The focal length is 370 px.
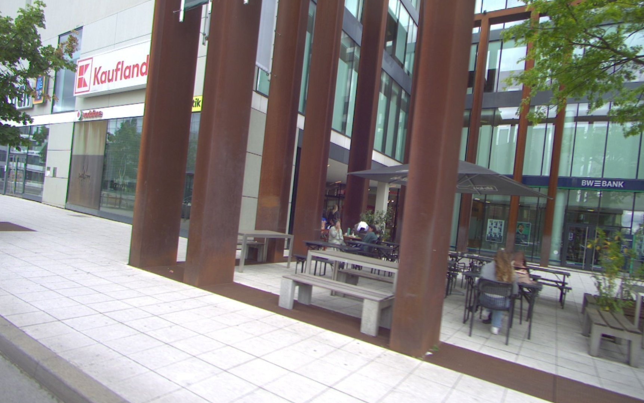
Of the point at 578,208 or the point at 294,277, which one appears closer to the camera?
the point at 294,277

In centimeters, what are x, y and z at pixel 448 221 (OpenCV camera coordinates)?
(146, 22, 418)

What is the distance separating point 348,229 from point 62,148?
46.3 ft

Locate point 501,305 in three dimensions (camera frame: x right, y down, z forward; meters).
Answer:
(2.38, 1.33, 4.76)

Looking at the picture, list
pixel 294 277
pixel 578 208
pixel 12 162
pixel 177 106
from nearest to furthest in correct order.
pixel 177 106, pixel 294 277, pixel 578 208, pixel 12 162

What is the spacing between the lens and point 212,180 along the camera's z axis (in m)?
5.87

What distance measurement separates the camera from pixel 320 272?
871 cm

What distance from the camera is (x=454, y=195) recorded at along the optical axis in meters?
4.33

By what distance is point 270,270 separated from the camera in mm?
8082

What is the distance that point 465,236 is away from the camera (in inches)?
772

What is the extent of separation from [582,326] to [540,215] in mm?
14665

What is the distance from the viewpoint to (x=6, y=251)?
23.3 feet

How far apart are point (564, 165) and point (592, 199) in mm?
2195

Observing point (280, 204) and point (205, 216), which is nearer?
point (205, 216)

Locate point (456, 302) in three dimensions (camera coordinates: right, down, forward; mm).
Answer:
(2673, 1920, 7156)

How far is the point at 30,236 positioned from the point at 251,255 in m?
5.23

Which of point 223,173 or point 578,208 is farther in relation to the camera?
point 578,208

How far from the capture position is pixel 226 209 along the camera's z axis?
6.14m

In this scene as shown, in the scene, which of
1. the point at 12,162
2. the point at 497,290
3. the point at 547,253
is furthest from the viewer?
the point at 12,162

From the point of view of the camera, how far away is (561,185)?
18.8 metres

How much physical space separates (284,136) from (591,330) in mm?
7258

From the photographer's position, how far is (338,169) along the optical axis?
17748 millimetres

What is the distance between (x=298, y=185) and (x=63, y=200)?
1279 centimetres
